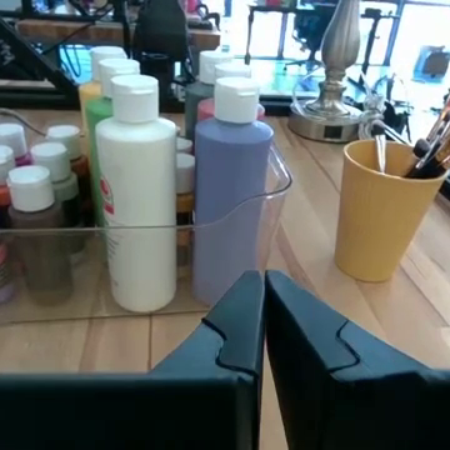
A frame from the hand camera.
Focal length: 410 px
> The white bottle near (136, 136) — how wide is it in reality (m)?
0.044
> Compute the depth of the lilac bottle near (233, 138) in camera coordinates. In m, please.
0.242
